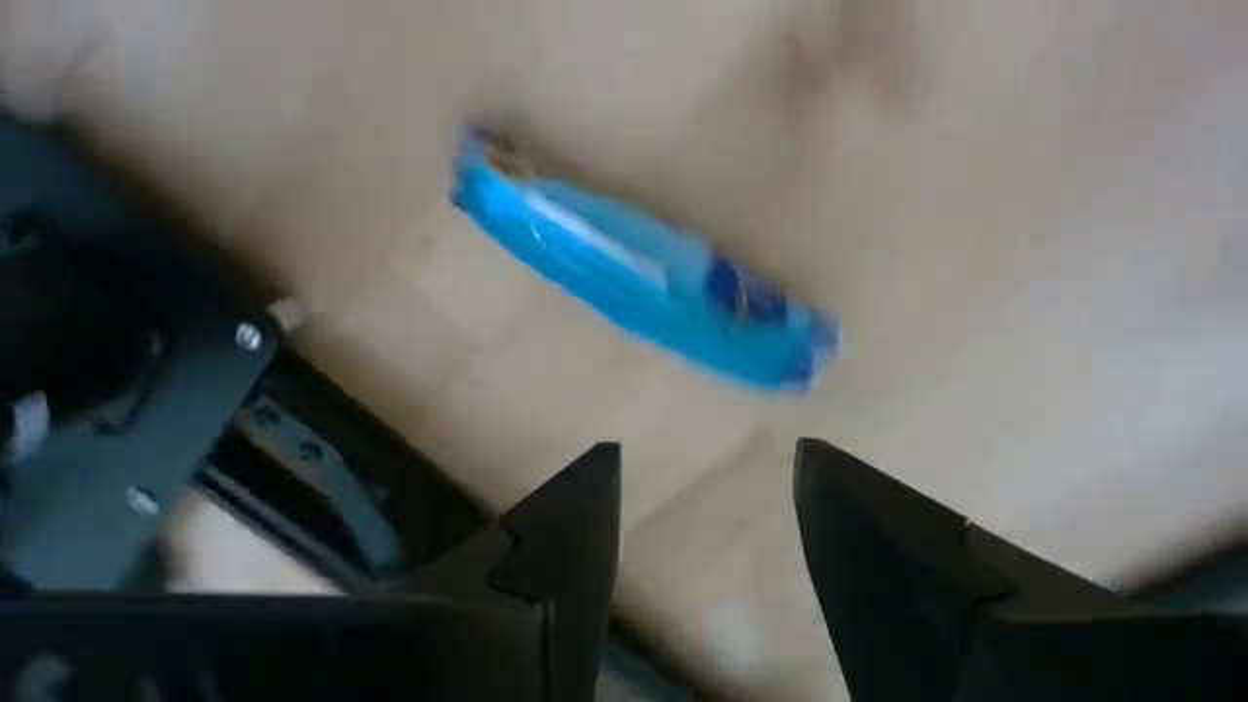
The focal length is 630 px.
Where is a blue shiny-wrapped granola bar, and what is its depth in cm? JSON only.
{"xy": [644, 264], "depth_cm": 18.8}
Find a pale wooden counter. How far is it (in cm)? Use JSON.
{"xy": [1014, 233], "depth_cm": 19.7}
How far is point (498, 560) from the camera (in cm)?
6.4
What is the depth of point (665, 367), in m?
0.231
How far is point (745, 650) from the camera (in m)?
0.284
